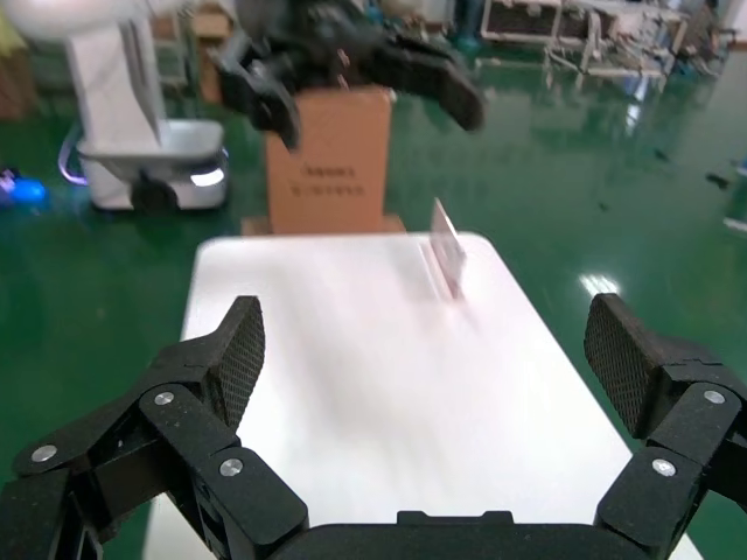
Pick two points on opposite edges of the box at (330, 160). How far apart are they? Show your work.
Actual size ≈ 37.0 cm
Edges: (266, 162), (387, 159)
Size in the image = √((387 − 266)² + (162 − 159)²) = 121 px
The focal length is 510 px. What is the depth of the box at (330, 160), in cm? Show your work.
Depth = focal length × actual size ÷ size in the image = 510 × 37.0 ÷ 121 = 156.0 cm
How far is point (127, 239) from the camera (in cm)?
231.5
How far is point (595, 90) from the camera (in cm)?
442.5
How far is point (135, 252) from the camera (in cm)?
223.3
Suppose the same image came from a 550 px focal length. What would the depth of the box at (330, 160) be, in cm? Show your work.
Depth = focal length × actual size ÷ size in the image = 550 × 37.0 ÷ 121 = 168.2 cm
